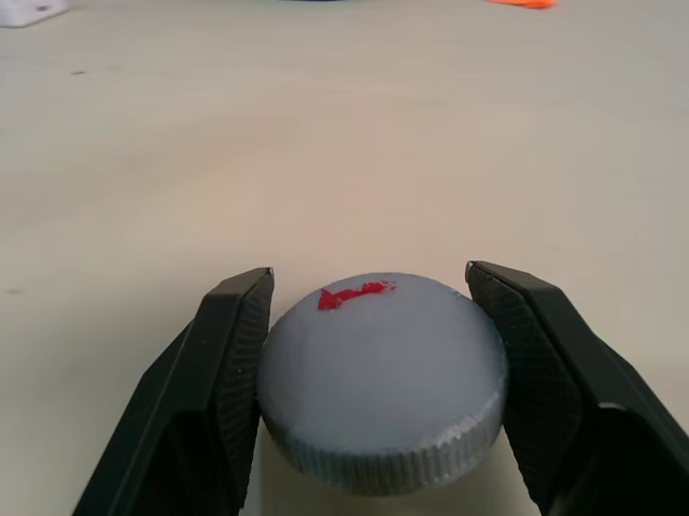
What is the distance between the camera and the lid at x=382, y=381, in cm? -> 6.9 cm
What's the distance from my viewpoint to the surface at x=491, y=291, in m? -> 0.086 m
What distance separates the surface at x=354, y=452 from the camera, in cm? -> 6.2 cm
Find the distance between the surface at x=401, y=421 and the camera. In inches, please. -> 2.5 in
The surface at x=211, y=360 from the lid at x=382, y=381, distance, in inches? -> 1.1 in
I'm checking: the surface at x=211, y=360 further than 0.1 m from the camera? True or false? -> False
